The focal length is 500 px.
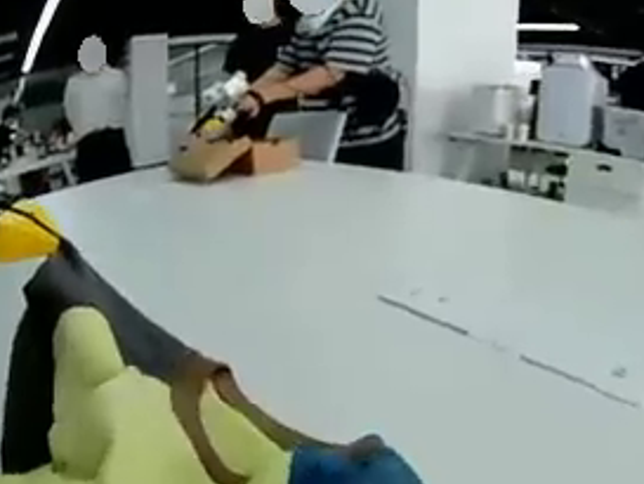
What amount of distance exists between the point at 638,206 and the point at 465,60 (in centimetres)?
156.2

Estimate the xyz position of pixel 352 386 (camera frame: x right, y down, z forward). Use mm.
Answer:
(22, 108, 365)

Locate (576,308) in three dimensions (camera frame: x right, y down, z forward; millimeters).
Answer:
(262, 63, 465)

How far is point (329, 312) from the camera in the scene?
49.5cm

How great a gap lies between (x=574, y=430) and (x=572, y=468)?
40mm

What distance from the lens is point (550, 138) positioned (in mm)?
2292

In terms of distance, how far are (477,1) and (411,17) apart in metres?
0.53

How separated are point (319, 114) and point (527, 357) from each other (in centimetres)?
137.5

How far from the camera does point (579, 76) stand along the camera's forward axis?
2092 mm

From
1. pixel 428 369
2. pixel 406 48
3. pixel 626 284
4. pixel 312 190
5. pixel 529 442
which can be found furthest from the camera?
pixel 406 48

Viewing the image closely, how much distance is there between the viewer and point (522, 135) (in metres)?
2.48

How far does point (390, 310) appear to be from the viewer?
49.0 centimetres

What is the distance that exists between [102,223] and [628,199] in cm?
205.5

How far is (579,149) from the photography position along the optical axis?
2.13m

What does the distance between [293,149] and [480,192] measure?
614 mm

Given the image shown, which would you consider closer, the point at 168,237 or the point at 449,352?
the point at 449,352

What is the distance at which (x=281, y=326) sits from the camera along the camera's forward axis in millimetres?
471

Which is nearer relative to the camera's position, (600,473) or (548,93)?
(600,473)

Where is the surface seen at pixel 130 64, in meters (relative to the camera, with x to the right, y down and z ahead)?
(-2.271, -2.101, 5.295)

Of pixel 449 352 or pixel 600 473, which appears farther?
pixel 449 352

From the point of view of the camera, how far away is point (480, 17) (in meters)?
2.99

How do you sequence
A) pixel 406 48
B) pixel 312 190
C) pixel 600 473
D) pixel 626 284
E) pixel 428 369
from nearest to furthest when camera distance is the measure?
pixel 600 473
pixel 428 369
pixel 626 284
pixel 312 190
pixel 406 48

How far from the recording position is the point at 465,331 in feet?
1.43
